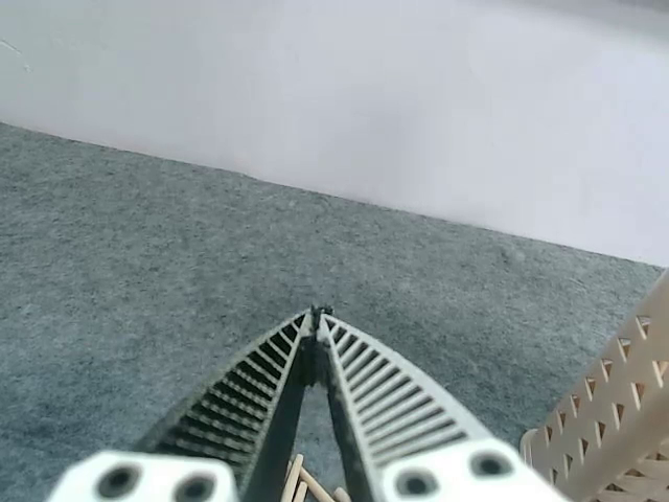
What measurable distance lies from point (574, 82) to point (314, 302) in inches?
11.37

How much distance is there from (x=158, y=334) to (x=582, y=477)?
0.840 feet

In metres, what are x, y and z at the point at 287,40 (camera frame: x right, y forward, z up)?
(-0.042, 0.412, 0.183)

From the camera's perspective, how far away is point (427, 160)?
46.2cm

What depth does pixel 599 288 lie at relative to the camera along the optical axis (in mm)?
460

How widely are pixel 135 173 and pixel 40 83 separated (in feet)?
0.427

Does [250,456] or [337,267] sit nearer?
[250,456]

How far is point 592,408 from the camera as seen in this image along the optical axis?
23.8cm

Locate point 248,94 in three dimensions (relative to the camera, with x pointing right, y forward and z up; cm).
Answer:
(-8.2, 44.4, 14.6)

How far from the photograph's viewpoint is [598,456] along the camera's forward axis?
0.221 meters

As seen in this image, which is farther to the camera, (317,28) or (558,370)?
(317,28)

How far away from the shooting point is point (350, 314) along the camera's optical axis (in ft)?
1.189

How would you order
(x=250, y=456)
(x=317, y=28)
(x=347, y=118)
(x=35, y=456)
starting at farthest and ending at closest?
(x=347, y=118)
(x=317, y=28)
(x=35, y=456)
(x=250, y=456)

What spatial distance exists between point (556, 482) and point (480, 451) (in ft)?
0.715

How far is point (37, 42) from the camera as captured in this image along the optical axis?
1.436 ft

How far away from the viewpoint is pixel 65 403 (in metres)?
0.261

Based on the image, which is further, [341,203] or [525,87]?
[341,203]

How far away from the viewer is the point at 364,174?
1.571 ft

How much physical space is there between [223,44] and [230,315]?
245 millimetres

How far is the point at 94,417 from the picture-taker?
25.7 centimetres

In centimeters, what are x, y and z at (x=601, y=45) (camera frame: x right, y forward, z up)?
(21.5, 38.3, 16.6)

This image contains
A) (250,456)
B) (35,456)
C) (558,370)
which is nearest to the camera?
(250,456)

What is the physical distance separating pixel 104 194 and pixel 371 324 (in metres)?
0.263
